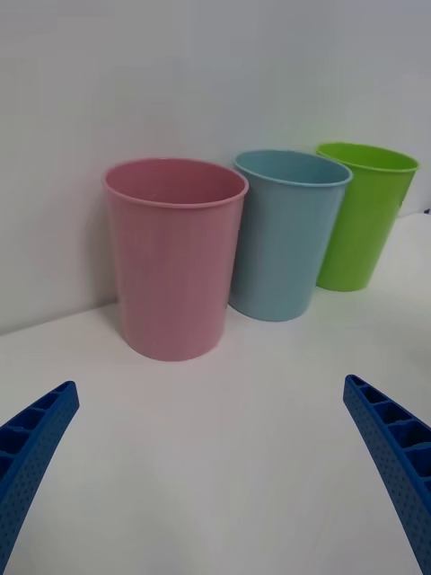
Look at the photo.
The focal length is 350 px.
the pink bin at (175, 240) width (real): 14.4 cm
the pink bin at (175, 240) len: 26.4 cm
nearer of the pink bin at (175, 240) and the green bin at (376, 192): the pink bin
